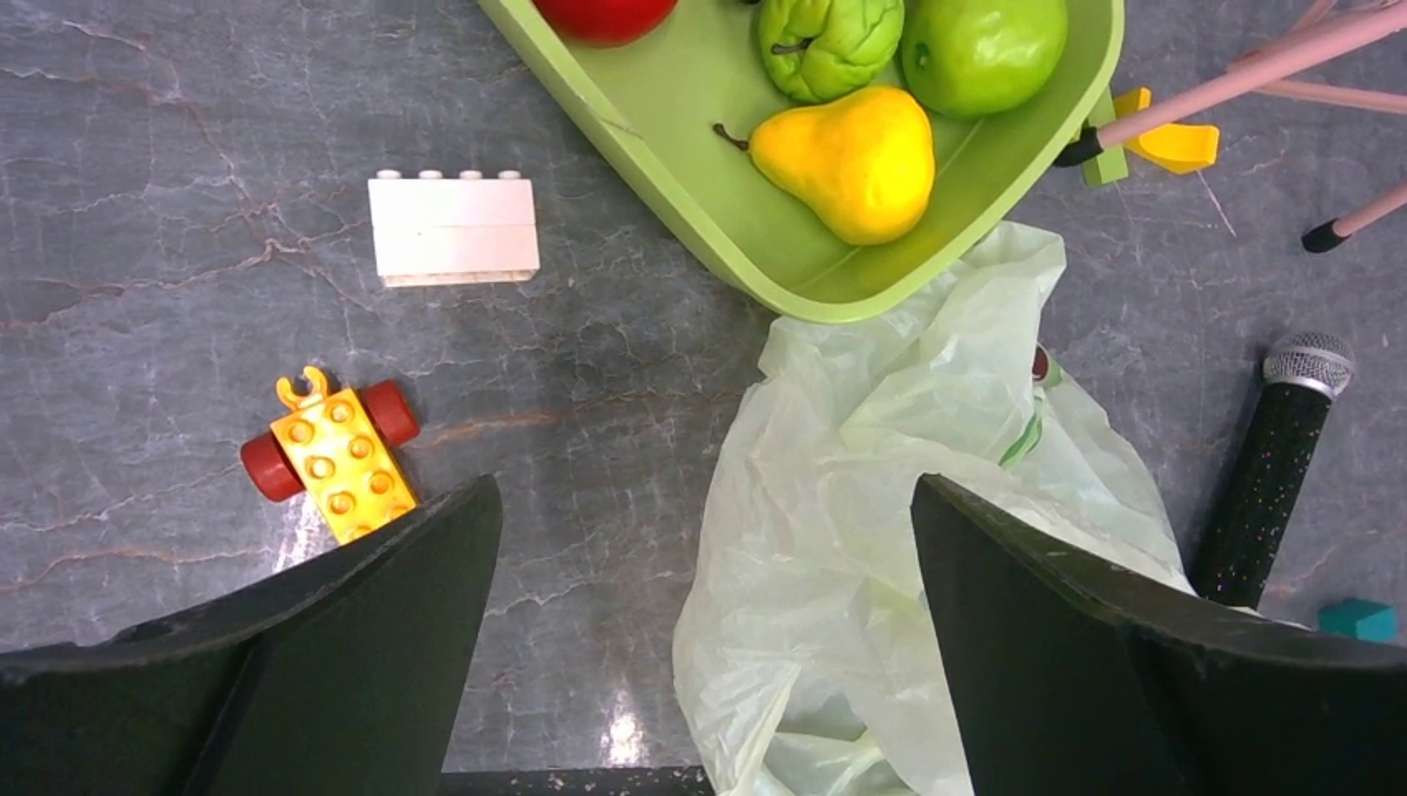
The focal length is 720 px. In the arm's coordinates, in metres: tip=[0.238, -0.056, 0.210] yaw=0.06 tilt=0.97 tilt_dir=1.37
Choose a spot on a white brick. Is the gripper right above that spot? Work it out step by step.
White brick: at (452, 226)
Where the gripper would land: (557, 455)
Error right in the image: about -0.048 m
Error up in the image: about 0.095 m
Image right, in the arm's axes = (cos(yaw), sin(yaw)) = (cos(0.06), sin(0.06)) = (0.998, 0.060)
Image up, in the arm's axes = (-sin(yaw), cos(yaw)) = (-0.060, 0.998)
Move = error right * image right + error up * image up = -0.048 * (0.998, 0.060) + 0.095 * (-0.060, 0.998) = (-0.054, 0.092) m
New position = tip + move = (0.238, -0.056) + (-0.054, 0.092) = (0.184, 0.036) m
Length of the move = sqrt((-0.054)^2 + 0.092^2) = 0.107 m
Lined up (within 0.02 m)? 0.107 >= 0.02, so no
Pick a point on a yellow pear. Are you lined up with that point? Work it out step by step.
Yellow pear: at (847, 158)
Where the gripper would land: (557, 455)
Error right in the image: about 0.121 m
Error up in the image: about 0.137 m
Image right, in the arm's axes = (cos(yaw), sin(yaw)) = (cos(0.06), sin(0.06)) = (0.998, 0.060)
Image up, in the arm's axes = (-sin(yaw), cos(yaw)) = (-0.060, 0.998)
Move = error right * image right + error up * image up = 0.121 * (0.998, 0.060) + 0.137 * (-0.060, 0.998) = (0.113, 0.144) m
New position = tip + move = (0.238, -0.056) + (0.113, 0.144) = (0.351, 0.088) m
Length of the move = sqrt(0.113^2 + 0.144^2) = 0.183 m
Lined up (within 0.02 m)? 0.183 >= 0.02, so no
